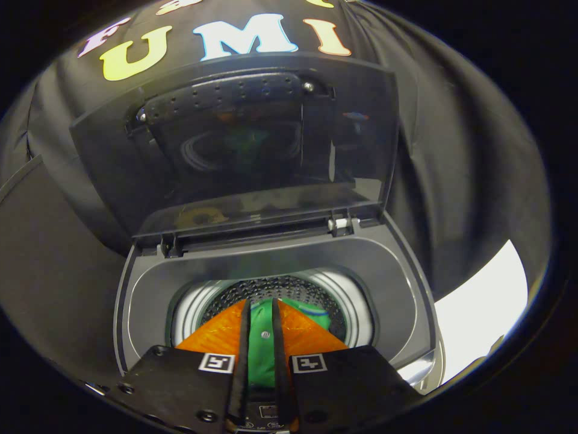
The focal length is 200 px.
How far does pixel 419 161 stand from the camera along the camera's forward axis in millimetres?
584

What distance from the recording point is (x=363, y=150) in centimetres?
18.2

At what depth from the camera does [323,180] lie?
201mm

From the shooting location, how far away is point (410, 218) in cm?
70.1

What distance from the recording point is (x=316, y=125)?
157mm

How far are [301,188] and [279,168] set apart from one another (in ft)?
0.118

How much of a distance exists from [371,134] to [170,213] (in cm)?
23.6

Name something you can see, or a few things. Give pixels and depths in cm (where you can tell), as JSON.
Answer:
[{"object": "perforated drum", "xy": [270, 289]}, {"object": "washing machine lid", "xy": [236, 144], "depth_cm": 15.9}]

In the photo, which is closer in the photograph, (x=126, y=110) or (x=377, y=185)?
(x=126, y=110)

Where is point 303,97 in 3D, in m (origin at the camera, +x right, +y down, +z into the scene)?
(0.016, -0.113, 0.135)

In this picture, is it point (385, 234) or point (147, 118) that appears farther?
point (385, 234)

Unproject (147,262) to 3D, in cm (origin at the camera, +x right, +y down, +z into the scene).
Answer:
(-17.5, 6.5, 19.5)

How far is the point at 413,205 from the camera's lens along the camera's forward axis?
2.217 feet

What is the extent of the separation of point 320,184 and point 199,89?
15.6cm

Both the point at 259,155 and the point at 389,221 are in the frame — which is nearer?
the point at 259,155

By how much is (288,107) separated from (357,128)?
2.78 inches

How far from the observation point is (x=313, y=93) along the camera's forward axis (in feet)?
0.436

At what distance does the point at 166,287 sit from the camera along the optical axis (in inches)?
7.83
